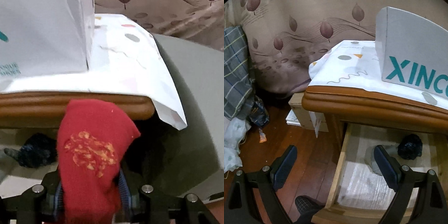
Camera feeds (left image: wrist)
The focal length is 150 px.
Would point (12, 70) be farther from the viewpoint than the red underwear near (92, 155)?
Yes
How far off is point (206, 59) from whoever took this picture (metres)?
The camera is 0.312 metres from point (206, 59).
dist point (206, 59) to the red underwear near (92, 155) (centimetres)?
Approximately 36.9 centimetres.
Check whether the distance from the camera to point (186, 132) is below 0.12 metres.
No
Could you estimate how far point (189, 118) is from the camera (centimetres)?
Point (189, 118) sits about 20.8 centimetres away.
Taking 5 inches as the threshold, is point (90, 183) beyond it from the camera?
No
